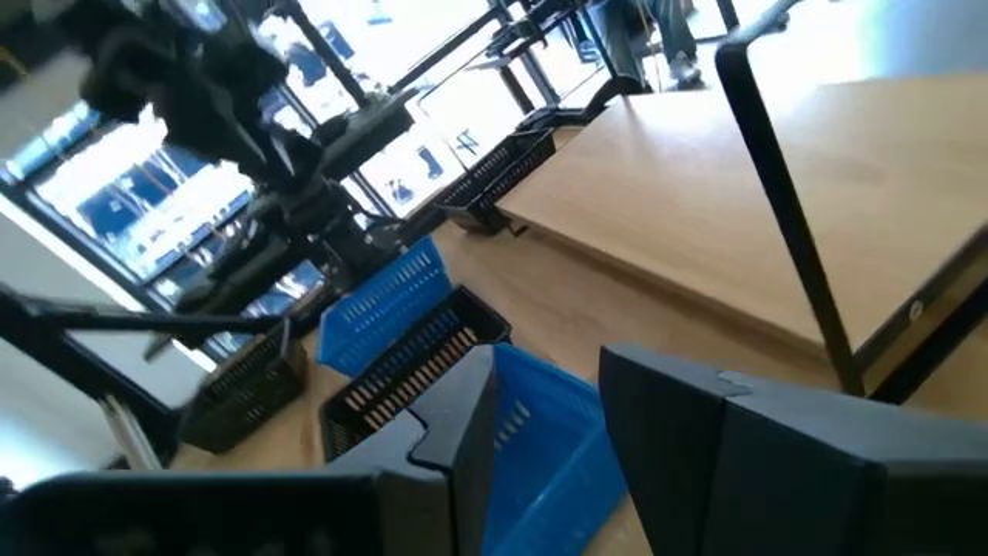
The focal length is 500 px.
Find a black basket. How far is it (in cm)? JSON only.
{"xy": [460, 325], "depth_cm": 44.5}
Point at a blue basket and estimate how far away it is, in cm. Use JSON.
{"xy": [389, 300], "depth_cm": 57.1}
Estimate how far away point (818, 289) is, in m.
0.178
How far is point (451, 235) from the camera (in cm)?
67.2
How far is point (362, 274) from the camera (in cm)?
72.0
